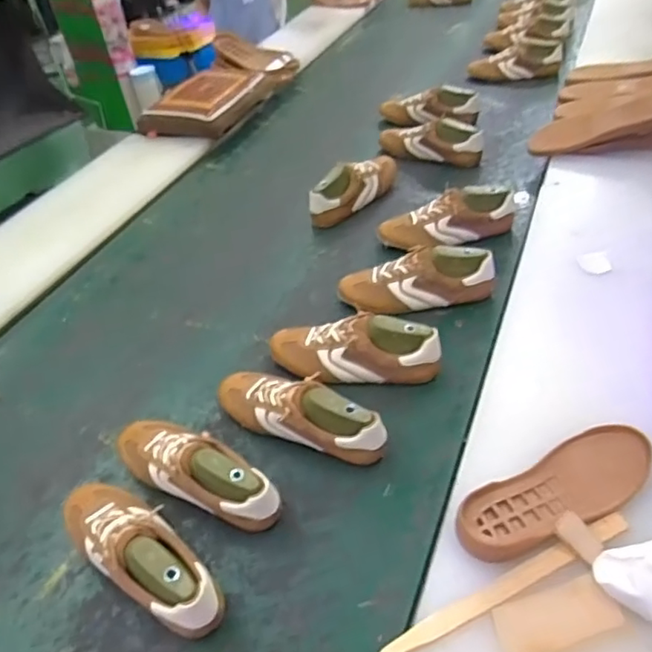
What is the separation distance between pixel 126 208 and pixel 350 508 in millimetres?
954

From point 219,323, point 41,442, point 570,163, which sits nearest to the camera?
point 41,442

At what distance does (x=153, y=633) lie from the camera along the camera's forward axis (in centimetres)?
65.0

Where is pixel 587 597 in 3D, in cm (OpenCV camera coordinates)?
(26.2, 27.2, 57.3)

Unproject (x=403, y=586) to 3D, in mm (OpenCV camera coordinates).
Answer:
(89, 297, 653)

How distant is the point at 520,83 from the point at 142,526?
1.733m

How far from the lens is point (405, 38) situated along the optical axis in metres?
2.402

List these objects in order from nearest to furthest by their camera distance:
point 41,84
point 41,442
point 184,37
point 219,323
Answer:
point 41,442 < point 219,323 < point 41,84 < point 184,37

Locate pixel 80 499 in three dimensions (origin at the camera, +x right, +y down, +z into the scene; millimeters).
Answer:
(-318, 225, 741)

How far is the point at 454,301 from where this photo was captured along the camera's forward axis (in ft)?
3.277

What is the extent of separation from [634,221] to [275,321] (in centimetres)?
70.9

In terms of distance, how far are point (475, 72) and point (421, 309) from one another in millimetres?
1198

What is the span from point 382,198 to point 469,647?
99.5 centimetres

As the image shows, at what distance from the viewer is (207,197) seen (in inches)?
55.39

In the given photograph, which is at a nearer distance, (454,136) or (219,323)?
(219,323)

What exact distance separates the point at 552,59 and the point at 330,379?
1484 mm

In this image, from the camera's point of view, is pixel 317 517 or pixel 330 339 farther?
pixel 330 339

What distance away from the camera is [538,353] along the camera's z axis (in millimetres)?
878

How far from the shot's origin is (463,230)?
114.6 cm

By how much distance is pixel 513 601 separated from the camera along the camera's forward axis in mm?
578

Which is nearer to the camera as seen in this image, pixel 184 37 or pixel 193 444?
pixel 193 444

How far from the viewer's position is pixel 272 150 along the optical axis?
1.555 meters

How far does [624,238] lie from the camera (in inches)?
41.35
